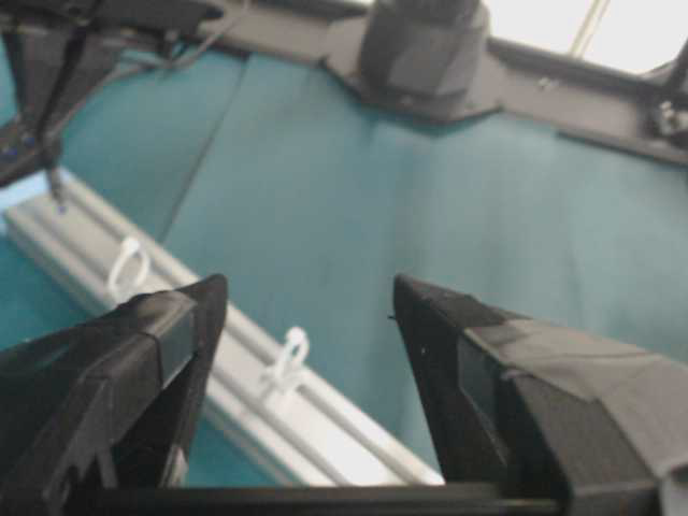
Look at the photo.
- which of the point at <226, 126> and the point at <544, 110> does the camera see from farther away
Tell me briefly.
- I think the point at <544, 110>.
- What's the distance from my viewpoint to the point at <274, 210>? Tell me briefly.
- Depth: 56.3 cm.
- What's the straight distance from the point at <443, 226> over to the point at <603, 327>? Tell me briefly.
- Approximately 15.2 cm.
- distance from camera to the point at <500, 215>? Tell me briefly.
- Somewhere near 61.5 cm.
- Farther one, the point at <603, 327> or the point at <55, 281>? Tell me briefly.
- The point at <603, 327> is more distant.
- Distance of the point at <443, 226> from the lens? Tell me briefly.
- The point at <443, 226> sits about 58.9 cm away.
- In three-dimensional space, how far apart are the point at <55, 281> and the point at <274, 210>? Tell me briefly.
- Best guess: 18.0 cm.
